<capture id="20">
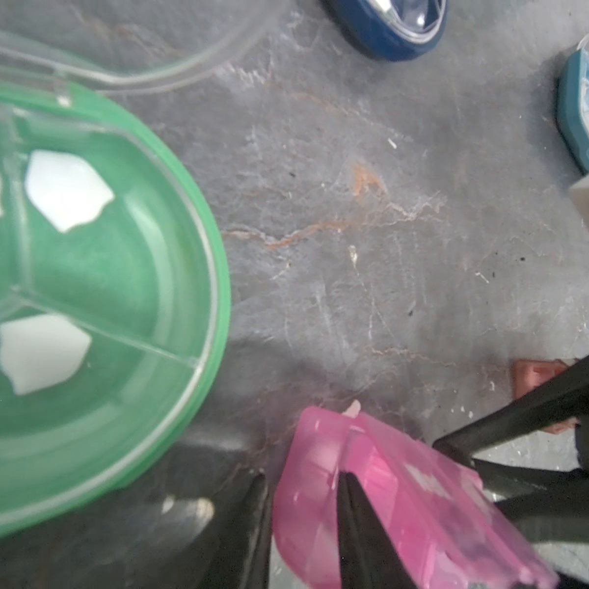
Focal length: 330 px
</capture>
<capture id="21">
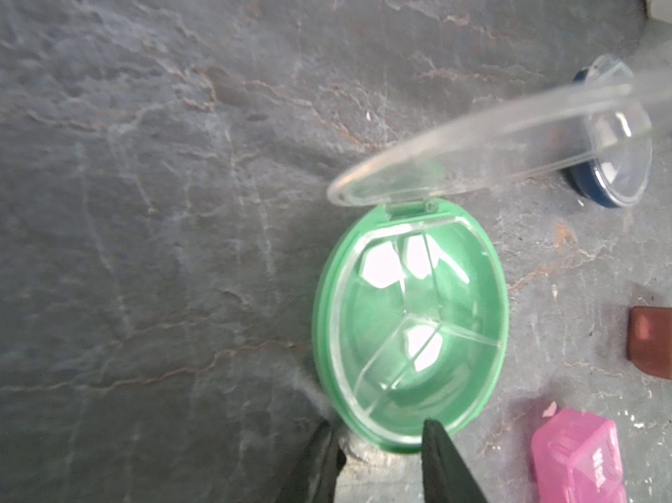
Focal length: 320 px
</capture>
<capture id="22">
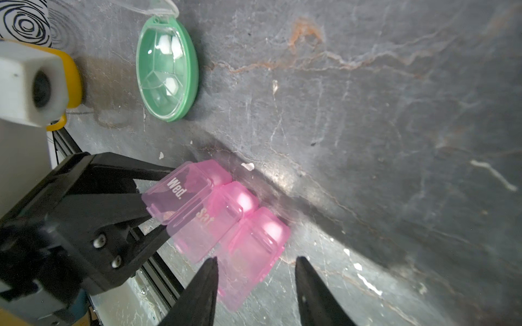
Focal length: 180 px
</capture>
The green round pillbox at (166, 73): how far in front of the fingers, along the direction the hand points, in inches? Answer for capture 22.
4.1
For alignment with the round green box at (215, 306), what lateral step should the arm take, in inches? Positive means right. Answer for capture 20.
-0.8
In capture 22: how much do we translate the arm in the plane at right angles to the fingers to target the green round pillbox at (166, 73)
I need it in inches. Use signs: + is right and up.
-3.0, 3.2
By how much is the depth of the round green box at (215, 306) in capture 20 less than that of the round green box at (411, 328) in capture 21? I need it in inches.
1.4
